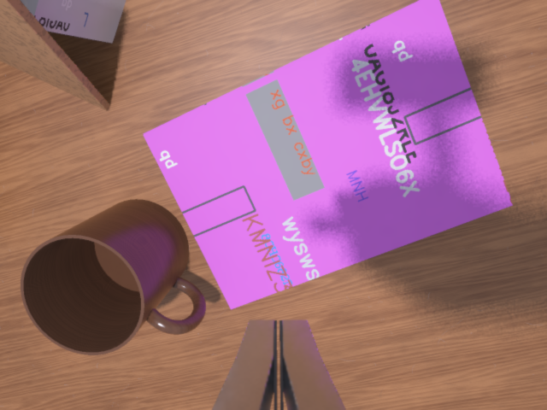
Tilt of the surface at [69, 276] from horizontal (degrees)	90
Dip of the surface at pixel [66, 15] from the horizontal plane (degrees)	90
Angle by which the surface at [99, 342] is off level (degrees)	90
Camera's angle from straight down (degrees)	16
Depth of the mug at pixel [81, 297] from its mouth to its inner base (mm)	94
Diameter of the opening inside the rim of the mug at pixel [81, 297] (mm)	82
